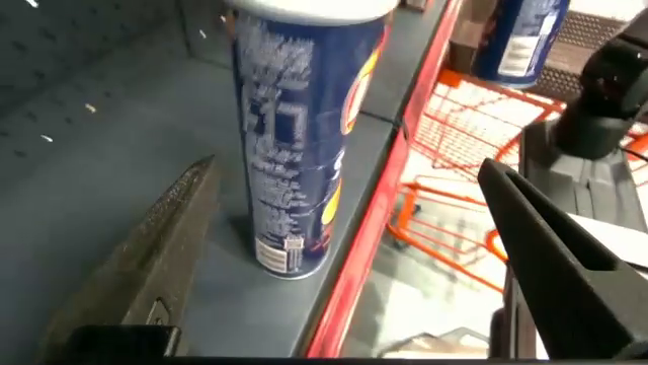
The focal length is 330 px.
In camera coordinates, the surface at [75, 243] has a depth of 250 mm.
The z-distance from the camera to the can at [294, 132] is 141 mm.
Of the surface at [331, 246] and the surface at [260, 15], nearest the camera position is the surface at [260, 15].
